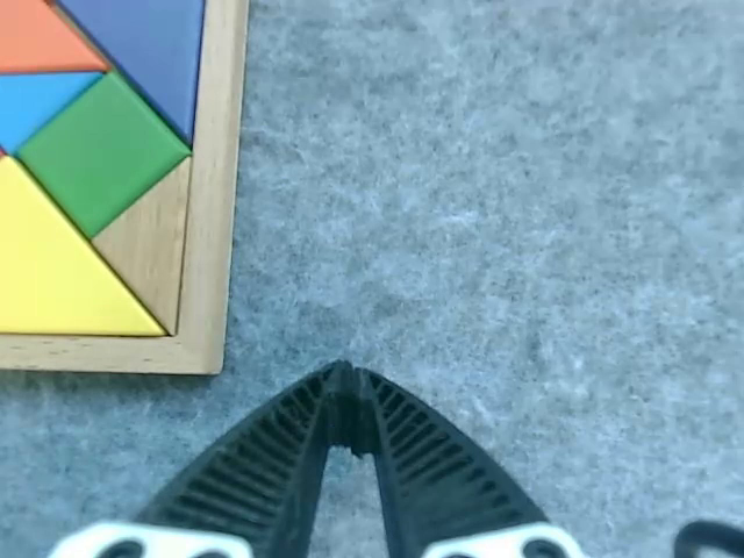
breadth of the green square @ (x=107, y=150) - 3.5 centimeters
